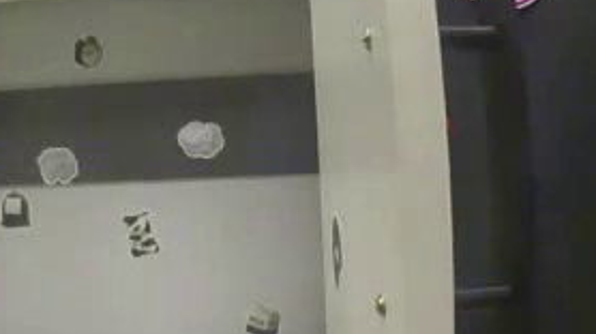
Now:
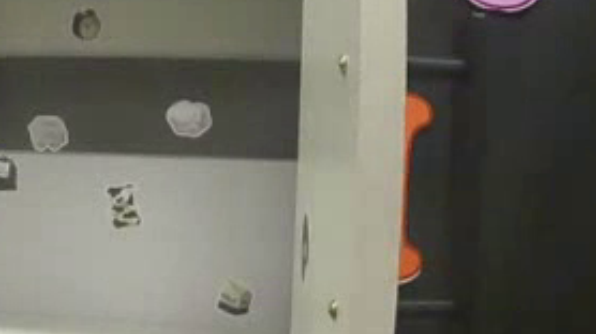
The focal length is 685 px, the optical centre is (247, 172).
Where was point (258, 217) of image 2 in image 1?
[280, 235]
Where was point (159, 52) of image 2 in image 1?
[165, 74]
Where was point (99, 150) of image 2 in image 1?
[112, 179]
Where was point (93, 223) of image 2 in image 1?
[111, 254]
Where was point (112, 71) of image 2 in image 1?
[118, 98]
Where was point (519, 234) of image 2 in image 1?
[547, 234]
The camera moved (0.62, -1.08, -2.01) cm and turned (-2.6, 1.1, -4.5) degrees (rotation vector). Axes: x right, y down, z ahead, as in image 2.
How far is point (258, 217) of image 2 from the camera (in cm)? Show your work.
Same point in image 1: (280, 235)
Lens distortion: too large to triangulate
Depth ≈ 79.4 cm
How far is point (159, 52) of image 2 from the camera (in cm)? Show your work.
Same point in image 1: (165, 74)
Lens distortion: too large to triangulate
Depth ≈ 79.2 cm
